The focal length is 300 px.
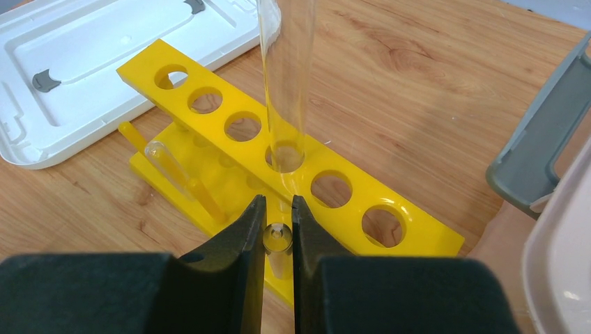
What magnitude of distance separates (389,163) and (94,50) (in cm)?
33.6

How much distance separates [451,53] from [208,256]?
0.350 m

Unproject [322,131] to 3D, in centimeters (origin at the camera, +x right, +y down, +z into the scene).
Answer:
(2.8, -3.2, 28.1)

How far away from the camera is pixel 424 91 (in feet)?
0.991

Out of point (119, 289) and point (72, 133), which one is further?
point (72, 133)

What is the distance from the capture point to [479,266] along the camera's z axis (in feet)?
0.109

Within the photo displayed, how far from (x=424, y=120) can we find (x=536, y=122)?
15.4 cm

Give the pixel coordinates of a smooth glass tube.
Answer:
(286, 83)

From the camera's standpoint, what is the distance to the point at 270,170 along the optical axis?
0.533 ft

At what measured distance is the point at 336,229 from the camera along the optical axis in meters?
0.147

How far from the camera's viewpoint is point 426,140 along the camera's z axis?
276mm

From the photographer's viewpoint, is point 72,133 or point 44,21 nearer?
point 72,133

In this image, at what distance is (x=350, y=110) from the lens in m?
0.293

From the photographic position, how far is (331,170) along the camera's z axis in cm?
16.3

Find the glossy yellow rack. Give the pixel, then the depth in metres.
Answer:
[357, 206], 0.152 metres

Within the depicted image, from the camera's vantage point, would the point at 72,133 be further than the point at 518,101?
No

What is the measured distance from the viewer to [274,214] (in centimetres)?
22.9

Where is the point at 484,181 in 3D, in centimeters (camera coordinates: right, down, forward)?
(16.6, 1.4, 25.7)

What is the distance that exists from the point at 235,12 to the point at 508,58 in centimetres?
30.9
